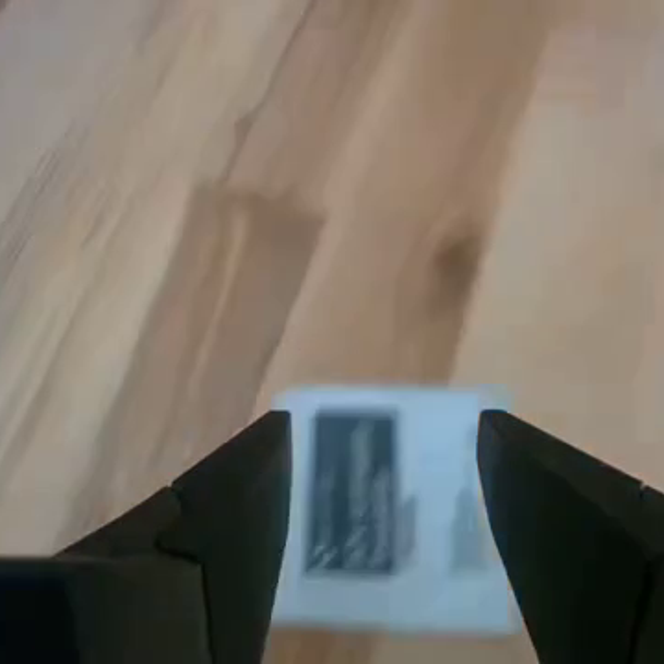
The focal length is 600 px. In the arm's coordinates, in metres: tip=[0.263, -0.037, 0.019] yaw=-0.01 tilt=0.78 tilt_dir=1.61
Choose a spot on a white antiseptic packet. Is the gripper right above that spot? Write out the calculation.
White antiseptic packet: pixel (393, 565)
Spot straight below the gripper: (384, 480)
Error right in the image: about 0.002 m
Error up in the image: about -0.019 m
Image right, in the arm's axes = (cos(yaw), sin(yaw)) = (cos(-0.01), sin(-0.01)) = (1.000, -0.010)
Image up, in the arm's axes = (-sin(yaw), cos(yaw)) = (0.010, 1.000)
Move = error right * image right + error up * image up = 0.002 * (1.000, -0.010) + (-0.019) * (0.010, 1.000) = (0.002, -0.019) m
Goal = tip + move = (0.263, -0.037) + (0.002, -0.019) = (0.265, -0.056) m
Length of the move = sqrt(0.002^2 + (-0.019)^2) = 0.019 m
Lined up (within 0.02 m)? 0.019 < 0.02, so yes
